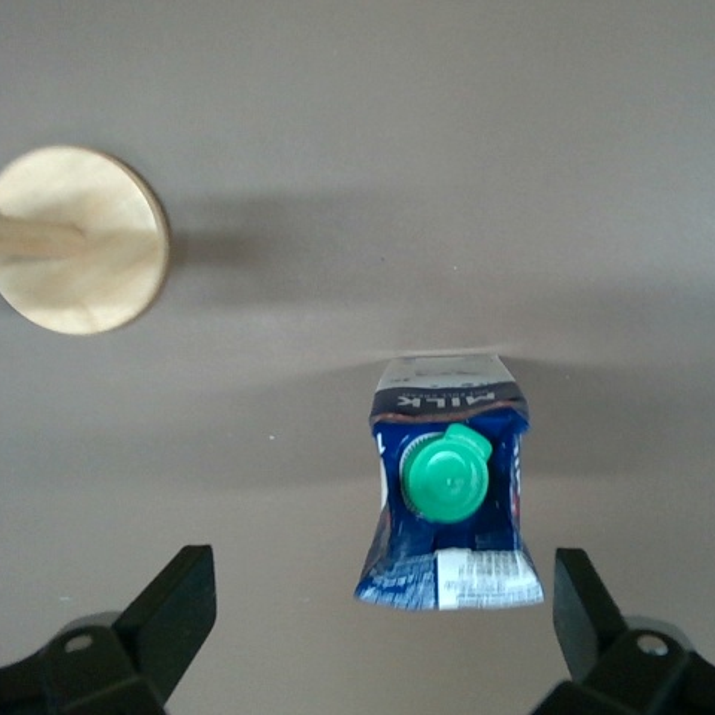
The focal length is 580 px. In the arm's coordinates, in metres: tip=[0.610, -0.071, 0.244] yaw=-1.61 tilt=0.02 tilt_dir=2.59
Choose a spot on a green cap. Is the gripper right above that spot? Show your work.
Green cap: at (443, 468)
Where the gripper would land: (393, 521)
Gap right in the picture ≈ 0.018 m
Gap up in the picture ≈ 0.021 m
Picture right, in the arm's axes = (cos(yaw), sin(yaw)) = (cos(-1.61), sin(-1.61)) = (-0.039, -0.999)
Picture up, in the arm's axes = (-sin(yaw), cos(yaw)) = (0.999, -0.039)
Move = gap right × picture right + gap up × picture up = 0.018 × (-0.039, -0.999) + 0.021 × (0.999, -0.039) = (0.020, -0.019) m
New position = tip + move = (0.610, -0.071) + (0.020, -0.019) = (0.630, -0.090) m
Length of the move = √(0.020² + (-0.019)²) = 0.028 m
Lined up (within 0.02 m)? 0.028 ≥ 0.02, so no
